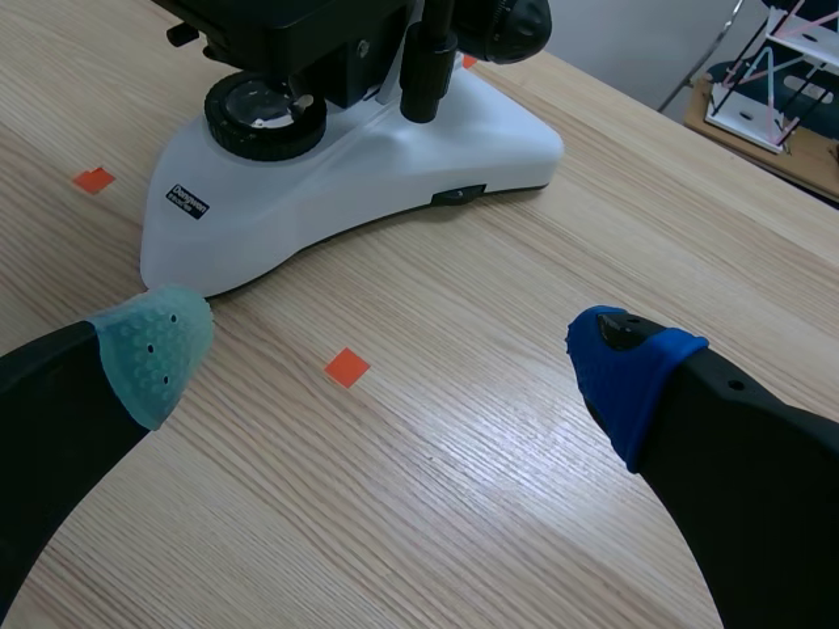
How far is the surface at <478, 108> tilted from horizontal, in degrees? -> 14°
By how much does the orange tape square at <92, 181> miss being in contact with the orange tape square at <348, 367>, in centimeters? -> 19.5 cm
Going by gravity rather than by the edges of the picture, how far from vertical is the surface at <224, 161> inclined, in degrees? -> 65°
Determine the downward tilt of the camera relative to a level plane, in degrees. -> 59°
